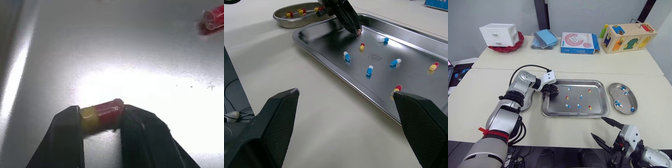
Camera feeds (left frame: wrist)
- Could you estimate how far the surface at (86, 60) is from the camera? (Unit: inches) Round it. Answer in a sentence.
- The surface at (86, 60) sits 5 in from the camera.
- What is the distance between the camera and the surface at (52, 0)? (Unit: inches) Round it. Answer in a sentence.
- The surface at (52, 0) lies at roughly 5 in from the camera.
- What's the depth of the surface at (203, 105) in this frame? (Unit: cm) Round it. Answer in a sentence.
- Looking through the camera, the surface at (203, 105) is about 11 cm away.
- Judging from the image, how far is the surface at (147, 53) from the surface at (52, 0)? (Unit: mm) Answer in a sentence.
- The segment joining the surface at (147, 53) and the surface at (52, 0) has a length of 47 mm.
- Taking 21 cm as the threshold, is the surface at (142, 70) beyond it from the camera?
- Nope
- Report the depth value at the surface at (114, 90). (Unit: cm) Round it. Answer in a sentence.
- The camera is separated from the surface at (114, 90) by 11 cm.
